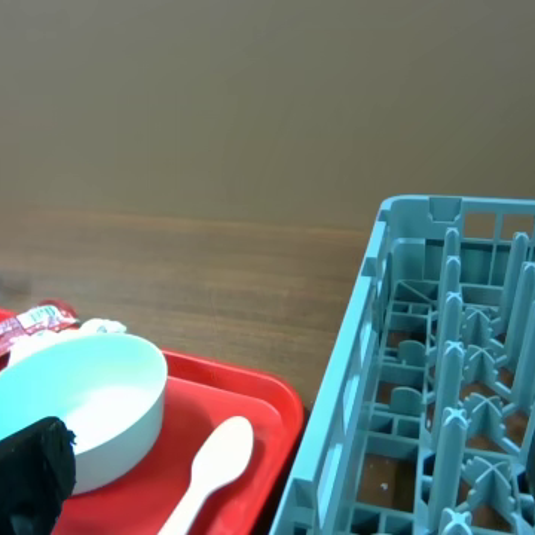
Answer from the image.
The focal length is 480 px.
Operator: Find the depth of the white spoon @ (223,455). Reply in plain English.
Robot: The camera's distance to the white spoon @ (223,455) comes out to 30.2 cm.
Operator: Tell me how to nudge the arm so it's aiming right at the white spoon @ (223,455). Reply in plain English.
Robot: You point straight at the white spoon @ (223,455) after moving 4.9 cm left and 16.2 cm down.
